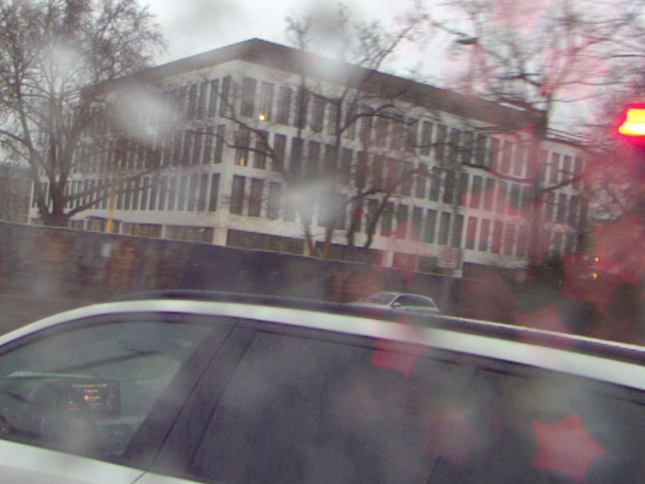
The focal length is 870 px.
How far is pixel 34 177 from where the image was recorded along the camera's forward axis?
59.7 m

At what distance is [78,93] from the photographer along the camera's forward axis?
50.5 meters

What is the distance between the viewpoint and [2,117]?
169 ft

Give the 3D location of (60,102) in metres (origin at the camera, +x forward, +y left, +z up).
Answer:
(61.30, 19.04, 9.78)

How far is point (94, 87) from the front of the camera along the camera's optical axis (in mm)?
59682

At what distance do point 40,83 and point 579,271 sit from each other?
35925 millimetres

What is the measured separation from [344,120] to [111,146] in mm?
11119

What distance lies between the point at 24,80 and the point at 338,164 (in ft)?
73.2

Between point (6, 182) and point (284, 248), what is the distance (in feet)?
116

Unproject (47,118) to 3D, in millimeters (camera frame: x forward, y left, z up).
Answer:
(53802, 17631, 7590)

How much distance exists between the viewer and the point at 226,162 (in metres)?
70.2

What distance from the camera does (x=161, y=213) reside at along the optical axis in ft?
256

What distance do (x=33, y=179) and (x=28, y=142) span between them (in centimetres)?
275

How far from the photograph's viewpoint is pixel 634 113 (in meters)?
6.59

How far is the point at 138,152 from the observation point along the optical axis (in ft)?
101

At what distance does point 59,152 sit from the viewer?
58.9 meters

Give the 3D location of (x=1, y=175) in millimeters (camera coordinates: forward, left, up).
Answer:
(64865, 24999, 5070)

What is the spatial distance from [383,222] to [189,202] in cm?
3095
